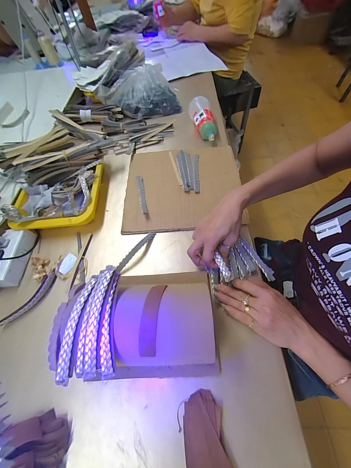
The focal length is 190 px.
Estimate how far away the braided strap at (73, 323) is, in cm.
24.0
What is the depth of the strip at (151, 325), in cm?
24.8
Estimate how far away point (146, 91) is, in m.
0.600
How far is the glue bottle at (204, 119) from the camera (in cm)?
55.2
